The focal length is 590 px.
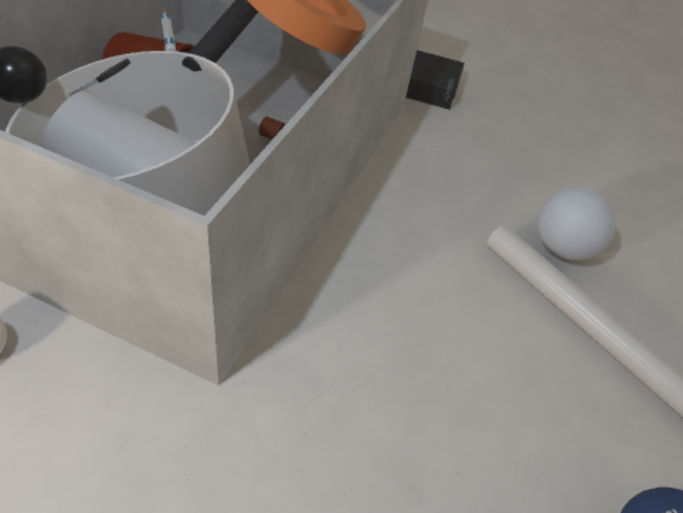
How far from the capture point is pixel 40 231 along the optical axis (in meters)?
0.383

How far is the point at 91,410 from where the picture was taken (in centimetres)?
41.0

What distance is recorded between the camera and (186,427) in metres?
0.410

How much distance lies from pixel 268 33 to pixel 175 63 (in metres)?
0.213

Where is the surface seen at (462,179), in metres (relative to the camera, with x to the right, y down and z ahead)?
(0.127, -0.081, 0.611)

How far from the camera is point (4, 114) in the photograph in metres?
0.529

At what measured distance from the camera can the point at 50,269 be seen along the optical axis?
415mm

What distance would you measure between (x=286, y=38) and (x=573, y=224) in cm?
38.7

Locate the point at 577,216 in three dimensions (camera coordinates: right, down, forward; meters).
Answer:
(0.205, -0.035, 0.506)

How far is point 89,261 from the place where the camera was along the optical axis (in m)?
0.382

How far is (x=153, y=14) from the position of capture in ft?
2.176

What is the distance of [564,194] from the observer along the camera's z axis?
52.2 cm

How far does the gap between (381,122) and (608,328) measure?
0.291m

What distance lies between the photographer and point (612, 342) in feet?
1.555

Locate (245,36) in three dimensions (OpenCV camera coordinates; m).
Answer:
(-0.115, -0.265, 0.698)
